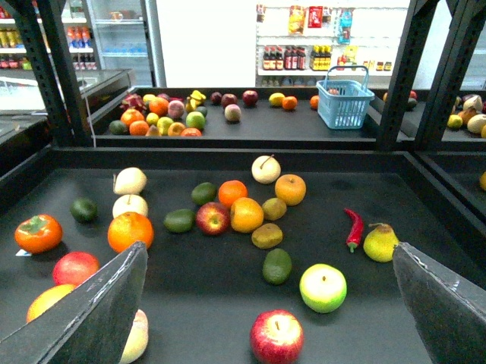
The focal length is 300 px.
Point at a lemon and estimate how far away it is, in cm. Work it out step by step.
Pixel: (381, 242)
Edge pixels: (374, 261), (387, 223)
Apparent size = √((387 - 374)² + (261 - 223)²) = 40 px
True size ≈ 8.5 cm
Depth = focal length · true size / apparent size = 300 · 8.5 / 40 = 63.8 cm
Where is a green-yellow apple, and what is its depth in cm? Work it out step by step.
Pixel: (323, 287)
Edge pixels: (302, 274), (342, 301)
Apparent size = √((342 - 302)² + (301 - 274)²) = 48 px
True size ≈ 8.1 cm
Depth = focal length · true size / apparent size = 300 · 8.1 / 48 = 50.6 cm
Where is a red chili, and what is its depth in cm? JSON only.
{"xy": [355, 228], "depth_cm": 71.7}
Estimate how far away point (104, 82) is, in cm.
144.9
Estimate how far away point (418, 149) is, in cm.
103.2
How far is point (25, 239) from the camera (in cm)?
63.7
